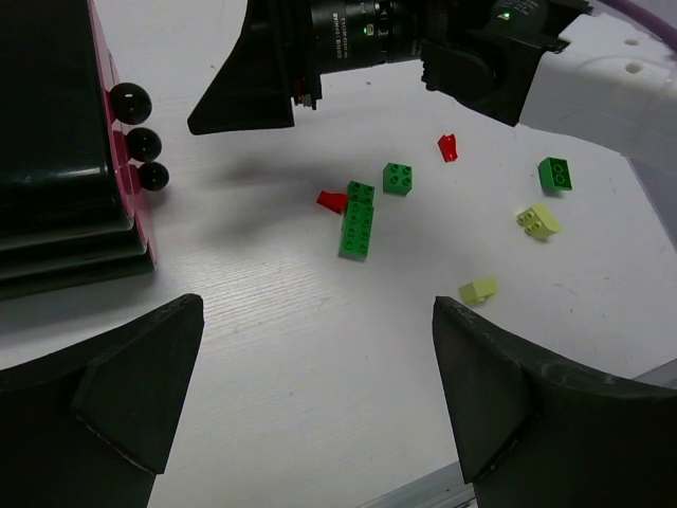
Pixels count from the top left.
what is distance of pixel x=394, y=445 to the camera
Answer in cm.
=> Pixel x=394, y=445 sits 43.6 cm from the camera.
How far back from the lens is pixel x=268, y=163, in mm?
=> Pixel x=268, y=163 lies at roughly 498 mm from the camera.
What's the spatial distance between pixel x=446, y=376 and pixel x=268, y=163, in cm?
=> Going straight from pixel x=446, y=376 to pixel x=268, y=163 covers 41.3 cm.
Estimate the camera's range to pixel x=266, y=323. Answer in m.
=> From where the picture was taken, pixel x=266, y=323 is about 0.441 m away.
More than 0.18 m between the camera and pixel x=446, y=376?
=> No.
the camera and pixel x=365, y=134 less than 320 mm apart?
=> No.
